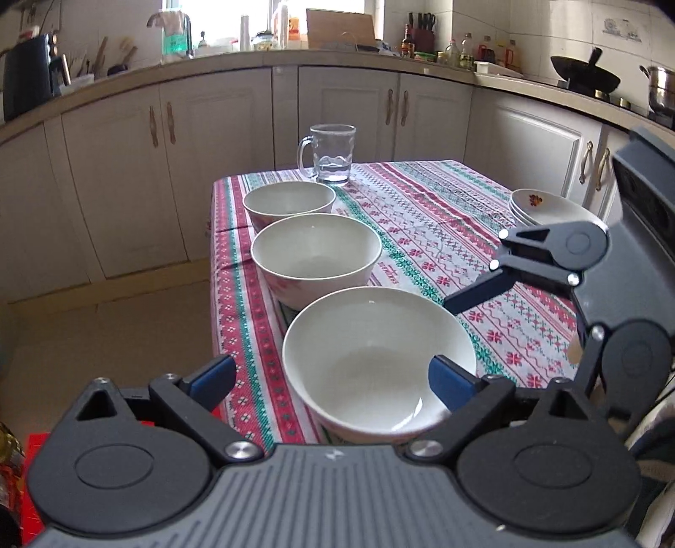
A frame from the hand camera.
Q1. Pixel [483, 308] or pixel [484, 96]: which one is nearer the camera?
(1) pixel [484, 96]
(2) pixel [483, 308]
A1. (2) pixel [483, 308]

Q2. Range to pixel [583, 173]?
(1) 28 in
(2) 98 in
(3) 52 in
(4) 185 in
A2. (1) 28 in

Q3. Who is nearer to the camera, pixel [212, 278] or pixel [561, 106]?
(1) pixel [212, 278]
(2) pixel [561, 106]
A3. (1) pixel [212, 278]

